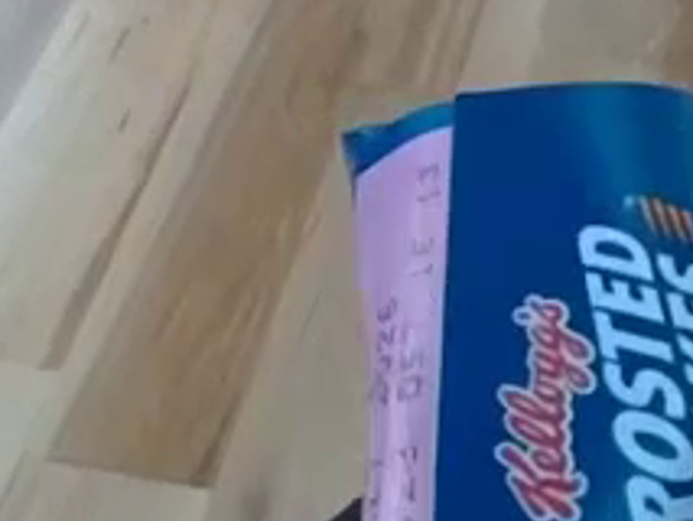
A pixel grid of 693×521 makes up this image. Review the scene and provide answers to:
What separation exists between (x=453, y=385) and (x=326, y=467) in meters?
0.14

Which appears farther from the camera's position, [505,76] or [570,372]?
[505,76]

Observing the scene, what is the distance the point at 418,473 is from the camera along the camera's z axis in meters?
0.08

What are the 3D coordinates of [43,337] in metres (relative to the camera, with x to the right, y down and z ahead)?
(-0.069, 0.018, 0.251)

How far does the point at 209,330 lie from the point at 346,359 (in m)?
0.03

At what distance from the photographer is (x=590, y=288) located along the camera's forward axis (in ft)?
0.28

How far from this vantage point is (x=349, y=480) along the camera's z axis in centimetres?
21.7

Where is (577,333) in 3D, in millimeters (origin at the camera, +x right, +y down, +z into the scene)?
(19, 6, 83)

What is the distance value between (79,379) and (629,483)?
0.18 m

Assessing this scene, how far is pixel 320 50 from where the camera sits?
0.30m

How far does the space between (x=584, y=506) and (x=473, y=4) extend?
0.795ft

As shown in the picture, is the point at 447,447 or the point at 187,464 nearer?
the point at 447,447

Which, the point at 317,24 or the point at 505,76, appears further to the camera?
the point at 317,24

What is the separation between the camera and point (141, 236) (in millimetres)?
264

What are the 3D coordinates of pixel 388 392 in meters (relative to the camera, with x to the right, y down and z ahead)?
(0.004, 0.011, 0.086)

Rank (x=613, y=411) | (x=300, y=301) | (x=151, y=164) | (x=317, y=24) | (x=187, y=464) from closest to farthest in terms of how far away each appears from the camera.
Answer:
(x=613, y=411) < (x=187, y=464) < (x=300, y=301) < (x=151, y=164) < (x=317, y=24)

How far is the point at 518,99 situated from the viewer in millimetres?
98

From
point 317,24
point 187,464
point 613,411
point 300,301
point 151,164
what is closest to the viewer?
point 613,411

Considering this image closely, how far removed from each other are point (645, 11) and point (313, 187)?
10.5 centimetres

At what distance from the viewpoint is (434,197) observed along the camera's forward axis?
0.308 ft

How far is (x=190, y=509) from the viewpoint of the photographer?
21.8 centimetres

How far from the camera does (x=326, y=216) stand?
26.0 cm
